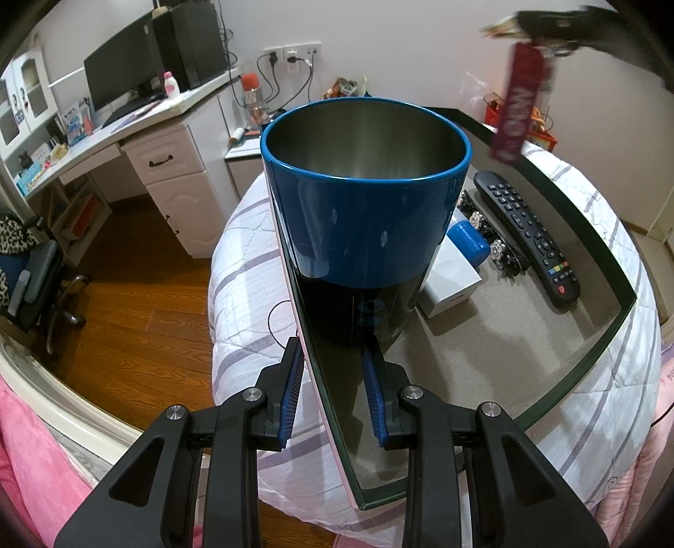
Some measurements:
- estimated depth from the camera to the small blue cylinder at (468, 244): 15 cm.
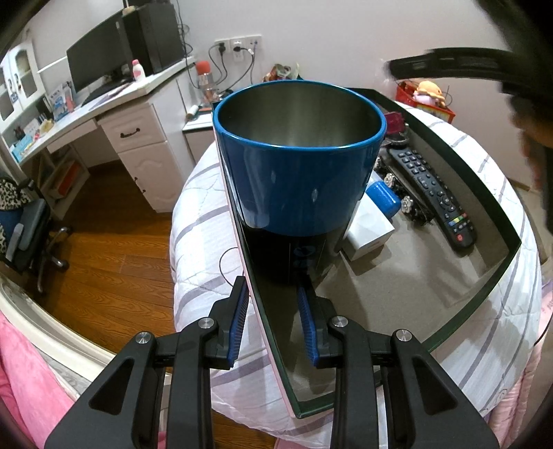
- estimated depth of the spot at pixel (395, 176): 18 cm.
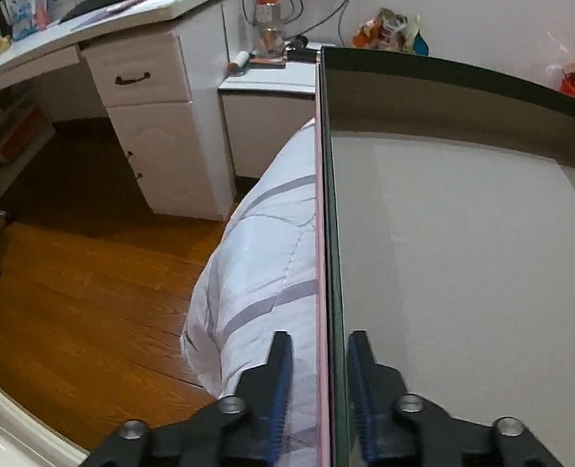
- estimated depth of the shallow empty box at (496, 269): 14 cm.
